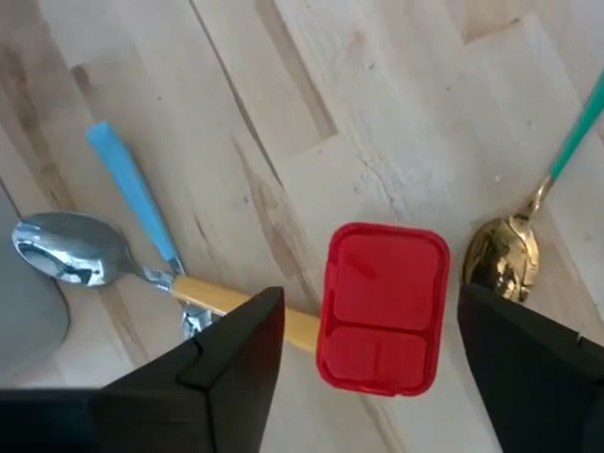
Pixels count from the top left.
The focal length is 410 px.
1. sideways move needed to align with the red tin seen at (x=384, y=306)?
right 0.008 m
2. How far do the fingertips need to slide left or right to match up with the gold spoon seen at (x=502, y=257)?
a) left 0.077 m
b) right 0.077 m
b
3. In the gripper's own coordinates, how far up or down is the red tin seen at (x=384, y=306) from its approach axis?
a) up 0.026 m
b) down 0.026 m
b
